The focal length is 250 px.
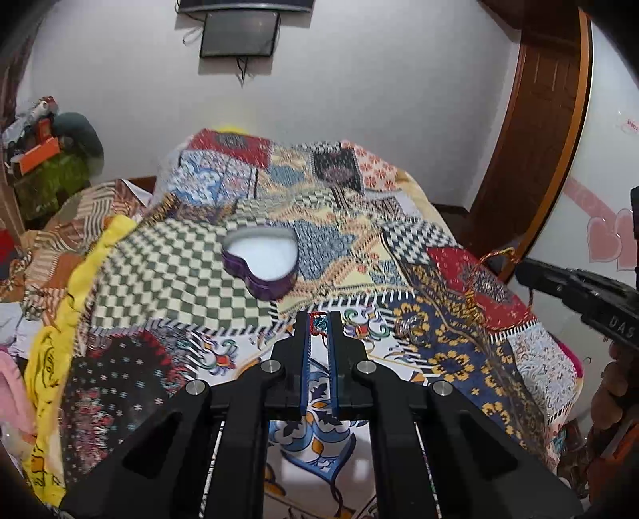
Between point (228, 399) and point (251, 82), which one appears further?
point (251, 82)

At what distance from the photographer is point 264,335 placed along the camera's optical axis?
0.758ft

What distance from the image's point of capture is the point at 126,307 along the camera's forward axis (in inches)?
8.71

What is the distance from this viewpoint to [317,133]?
1.395m

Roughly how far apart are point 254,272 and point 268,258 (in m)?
0.027

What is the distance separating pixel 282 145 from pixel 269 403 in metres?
0.791

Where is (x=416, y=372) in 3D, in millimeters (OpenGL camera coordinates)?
(79, -94, -175)

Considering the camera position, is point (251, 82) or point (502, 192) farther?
point (502, 192)

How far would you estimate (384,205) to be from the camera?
665 mm

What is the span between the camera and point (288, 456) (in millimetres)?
118

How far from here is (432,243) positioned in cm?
42.3

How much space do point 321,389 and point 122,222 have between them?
55.3 centimetres

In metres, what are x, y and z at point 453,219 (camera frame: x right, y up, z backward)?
(1.219, 0.349, -2.003)

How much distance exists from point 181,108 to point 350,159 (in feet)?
3.531

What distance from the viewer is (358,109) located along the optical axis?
1.331 meters

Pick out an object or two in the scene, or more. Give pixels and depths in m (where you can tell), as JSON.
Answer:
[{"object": "patchwork bedspread", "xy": [167, 280], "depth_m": 0.247}, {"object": "wooden door", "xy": [530, 131]}, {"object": "red thread bracelet", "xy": [318, 324]}, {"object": "purple heart-shaped tin", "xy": [261, 265], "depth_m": 0.286}]

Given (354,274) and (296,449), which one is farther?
(354,274)

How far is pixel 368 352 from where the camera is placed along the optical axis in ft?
0.651
